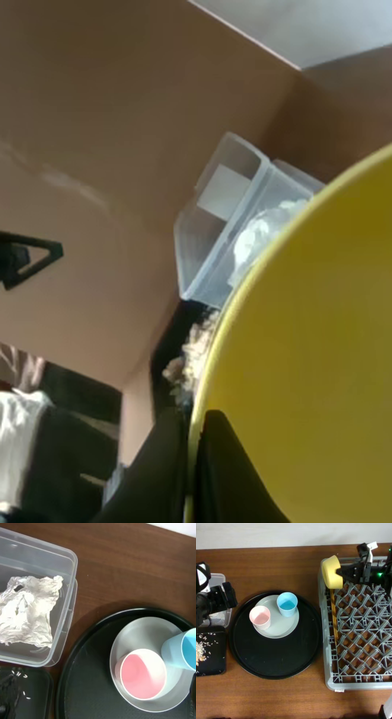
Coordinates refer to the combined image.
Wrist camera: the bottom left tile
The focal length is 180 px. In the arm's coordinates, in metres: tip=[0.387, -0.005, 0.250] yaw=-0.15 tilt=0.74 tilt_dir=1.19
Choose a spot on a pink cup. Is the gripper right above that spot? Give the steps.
Pink cup: at (141, 674)
Where the gripper would land: (78, 672)
Offset right in the picture ~ 0.098 m
Offset up in the picture ~ -0.002 m
Picture right, in the arm's axes = (cos(yaw), sin(yaw)) = (cos(-0.15), sin(-0.15)) = (0.989, -0.149)
Picture up, in the arm's axes = (-sin(yaw), cos(yaw)) = (0.149, 0.989)
Move = offset right * picture right + offset up * picture up = 0.098 * (0.989, -0.149) + (-0.002) * (0.149, 0.989) = (0.097, -0.017) m
Goal = tip + move = (0.387, -0.005) + (0.097, -0.017) = (0.484, -0.022) m
Distance to move = sqrt(0.097**2 + (-0.017)**2) = 0.098 m
Lined up (within 0.02 m)? 0.098 >= 0.02, so no
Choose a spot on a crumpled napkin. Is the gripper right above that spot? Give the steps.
Crumpled napkin: at (21, 609)
Where the gripper would land: (78, 672)
Offset right in the picture ~ -0.103 m
Offset up in the picture ~ 0.101 m
Picture right, in the arm's axes = (cos(yaw), sin(yaw)) = (cos(-0.15), sin(-0.15)) = (0.989, -0.149)
Picture up, in the arm's axes = (-sin(yaw), cos(yaw)) = (0.149, 0.989)
Move = offset right * picture right + offset up * picture up = -0.103 * (0.989, -0.149) + 0.101 * (0.149, 0.989) = (-0.087, 0.115) m
Goal = tip + move = (0.387, -0.005) + (-0.087, 0.115) = (0.300, 0.110) m
Distance to move = sqrt((-0.087)**2 + 0.115**2) = 0.144 m
Lined up (within 0.02 m)? 0.144 >= 0.02, so no
